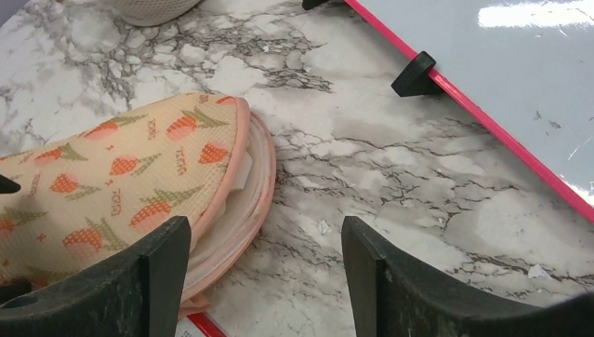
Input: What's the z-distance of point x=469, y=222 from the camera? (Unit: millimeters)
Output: 242 mm
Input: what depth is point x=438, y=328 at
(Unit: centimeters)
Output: 6.1 cm
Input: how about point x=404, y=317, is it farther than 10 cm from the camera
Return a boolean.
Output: false
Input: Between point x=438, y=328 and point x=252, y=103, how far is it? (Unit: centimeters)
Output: 30.0 cm
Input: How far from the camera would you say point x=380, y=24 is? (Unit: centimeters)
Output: 30.2 cm
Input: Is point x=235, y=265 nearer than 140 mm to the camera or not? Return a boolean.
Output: false
